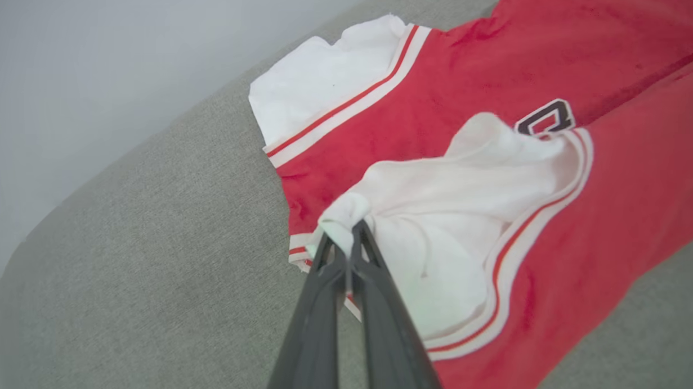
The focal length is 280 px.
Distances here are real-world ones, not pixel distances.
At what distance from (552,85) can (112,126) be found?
19.84 inches

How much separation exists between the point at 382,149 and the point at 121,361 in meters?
0.26

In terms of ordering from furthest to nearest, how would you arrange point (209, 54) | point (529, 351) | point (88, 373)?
1. point (209, 54)
2. point (88, 373)
3. point (529, 351)

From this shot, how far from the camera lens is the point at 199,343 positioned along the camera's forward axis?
20.1cm

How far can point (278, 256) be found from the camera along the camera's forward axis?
209mm

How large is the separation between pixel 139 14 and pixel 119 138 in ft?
0.59

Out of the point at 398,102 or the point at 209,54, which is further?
the point at 209,54

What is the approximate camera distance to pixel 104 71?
0.30 m

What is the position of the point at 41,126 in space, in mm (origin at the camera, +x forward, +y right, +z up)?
(313, -366, 81)

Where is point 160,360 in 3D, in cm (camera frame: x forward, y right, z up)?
(20.4, -13.8, -12.4)

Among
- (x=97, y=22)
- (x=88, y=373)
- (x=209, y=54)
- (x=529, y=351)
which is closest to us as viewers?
(x=529, y=351)

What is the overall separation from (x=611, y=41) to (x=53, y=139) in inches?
24.55

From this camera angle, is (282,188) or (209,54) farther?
(209,54)

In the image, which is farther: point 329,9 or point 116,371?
point 329,9

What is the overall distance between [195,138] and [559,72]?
1.088 feet

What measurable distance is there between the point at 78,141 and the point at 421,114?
436 millimetres

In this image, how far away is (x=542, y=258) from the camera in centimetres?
18.0

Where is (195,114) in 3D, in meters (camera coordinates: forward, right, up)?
(0.275, -0.153, 0.081)

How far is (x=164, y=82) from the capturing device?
0.35 meters

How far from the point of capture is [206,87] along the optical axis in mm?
381

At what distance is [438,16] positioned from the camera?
26.2 cm

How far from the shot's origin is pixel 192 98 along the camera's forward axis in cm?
38.3

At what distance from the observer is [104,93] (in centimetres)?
32.1
